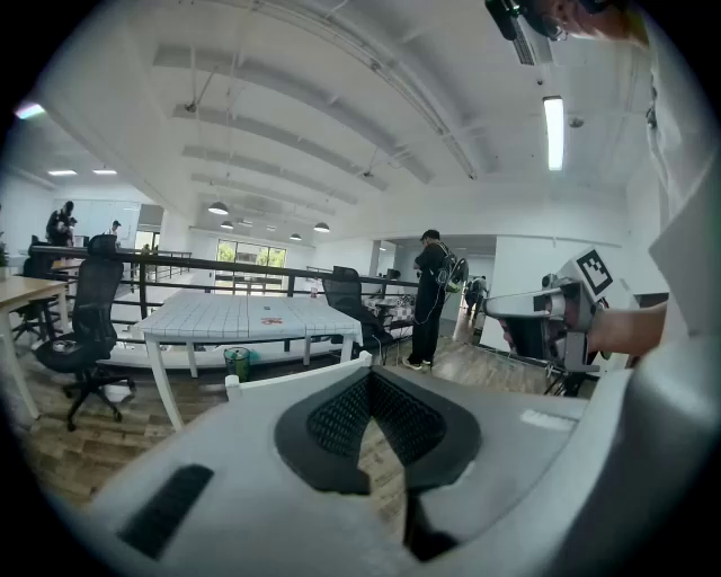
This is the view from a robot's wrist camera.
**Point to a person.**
(428, 294)

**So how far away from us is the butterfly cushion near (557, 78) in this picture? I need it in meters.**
Not in frame.

